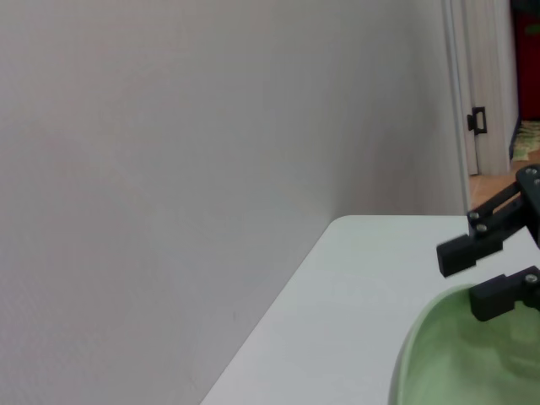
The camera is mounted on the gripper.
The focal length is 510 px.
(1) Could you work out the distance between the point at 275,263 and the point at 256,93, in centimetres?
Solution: I'd say 24.6 centimetres.
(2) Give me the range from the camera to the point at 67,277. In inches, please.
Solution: Depth: 17.3 inches.
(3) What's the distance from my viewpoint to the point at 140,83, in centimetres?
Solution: I'd say 51.5 centimetres.
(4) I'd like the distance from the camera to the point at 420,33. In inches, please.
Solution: It's roughly 56.9 inches from the lens.
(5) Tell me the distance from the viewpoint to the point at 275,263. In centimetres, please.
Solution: 75.1 centimetres or so.
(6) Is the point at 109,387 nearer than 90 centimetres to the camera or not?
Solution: Yes
